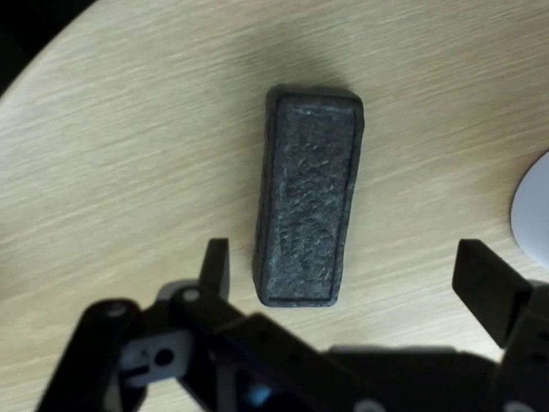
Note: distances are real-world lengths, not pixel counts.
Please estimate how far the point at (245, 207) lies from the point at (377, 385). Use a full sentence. The actual distance between the point at (245, 207) and the point at (377, 385) is close to 0.178 m.
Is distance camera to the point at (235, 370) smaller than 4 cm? No.
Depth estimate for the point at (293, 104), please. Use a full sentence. The z-distance from the camera to the point at (293, 104) is 0.209 m.
